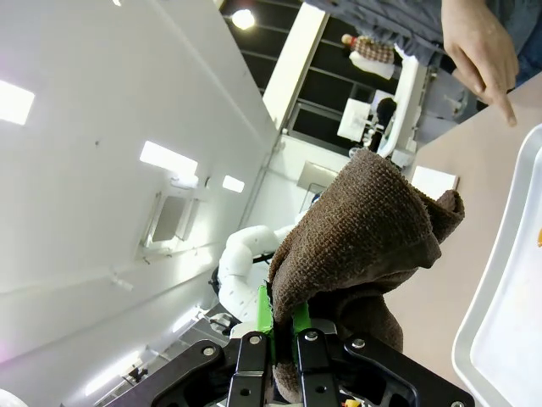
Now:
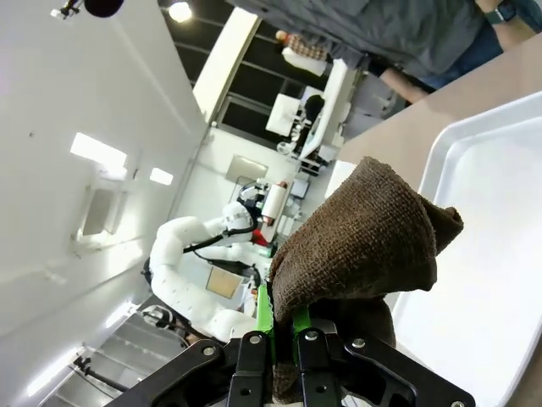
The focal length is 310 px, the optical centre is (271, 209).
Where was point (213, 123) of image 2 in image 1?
[284, 130]
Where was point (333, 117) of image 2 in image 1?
[406, 120]
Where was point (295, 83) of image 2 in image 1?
[365, 87]
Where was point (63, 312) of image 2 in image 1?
[129, 315]
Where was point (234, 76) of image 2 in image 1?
[302, 82]
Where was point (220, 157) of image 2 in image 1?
[292, 164]
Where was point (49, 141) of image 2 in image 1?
[117, 149]
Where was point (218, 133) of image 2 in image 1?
[289, 140]
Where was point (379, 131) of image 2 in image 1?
[458, 134]
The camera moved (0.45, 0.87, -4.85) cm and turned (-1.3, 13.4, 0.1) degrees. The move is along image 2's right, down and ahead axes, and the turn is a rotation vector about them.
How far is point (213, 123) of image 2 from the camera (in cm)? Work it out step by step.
Same point in image 1: (284, 130)
Lens distortion: small
Without the rotation = (284, 130) rotated by (1.3, -13.4, -0.1) degrees = (210, 121)
Shift in x = 210 - 213 = -3 px, too small to triangulate
Estimated depth: about 597.2 cm
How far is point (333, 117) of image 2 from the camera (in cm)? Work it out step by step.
Same point in image 1: (406, 120)
Lens distortion: too large to triangulate
Estimated depth: about 189.3 cm
